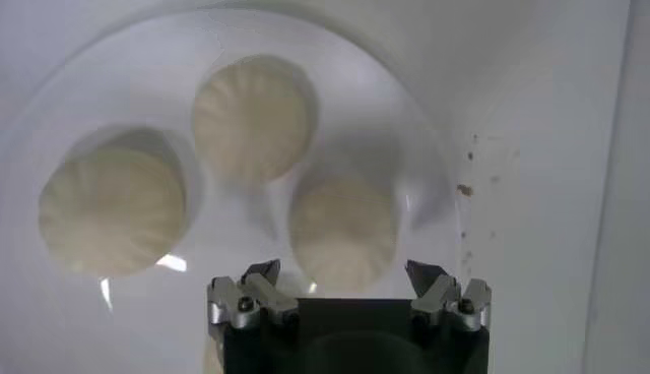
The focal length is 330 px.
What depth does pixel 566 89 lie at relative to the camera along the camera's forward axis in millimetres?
302

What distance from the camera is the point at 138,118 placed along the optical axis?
224 millimetres

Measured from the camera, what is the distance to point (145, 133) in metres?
0.23

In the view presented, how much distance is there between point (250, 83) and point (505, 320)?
0.957 feet

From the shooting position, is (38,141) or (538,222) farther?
(538,222)

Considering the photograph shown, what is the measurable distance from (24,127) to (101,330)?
0.458ft

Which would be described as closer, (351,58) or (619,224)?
(351,58)

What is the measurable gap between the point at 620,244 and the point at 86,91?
1.470ft

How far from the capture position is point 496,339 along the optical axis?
292 millimetres

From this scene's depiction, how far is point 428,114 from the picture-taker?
0.28 meters

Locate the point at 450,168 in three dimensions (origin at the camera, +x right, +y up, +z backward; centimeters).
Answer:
(10.3, 1.7, -28.0)

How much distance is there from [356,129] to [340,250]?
0.303ft

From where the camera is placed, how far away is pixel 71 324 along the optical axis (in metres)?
0.22

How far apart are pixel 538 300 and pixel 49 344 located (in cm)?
38.3

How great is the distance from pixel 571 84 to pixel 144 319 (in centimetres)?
40.5

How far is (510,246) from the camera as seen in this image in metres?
0.29

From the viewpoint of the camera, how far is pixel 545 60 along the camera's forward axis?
0.30m

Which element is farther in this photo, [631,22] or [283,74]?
[631,22]

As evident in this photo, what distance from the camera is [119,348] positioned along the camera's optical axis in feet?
0.75

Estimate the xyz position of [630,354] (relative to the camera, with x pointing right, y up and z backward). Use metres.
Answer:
(0.260, -0.143, -0.286)

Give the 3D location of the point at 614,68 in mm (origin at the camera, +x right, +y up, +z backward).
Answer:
(272, 114, -314)
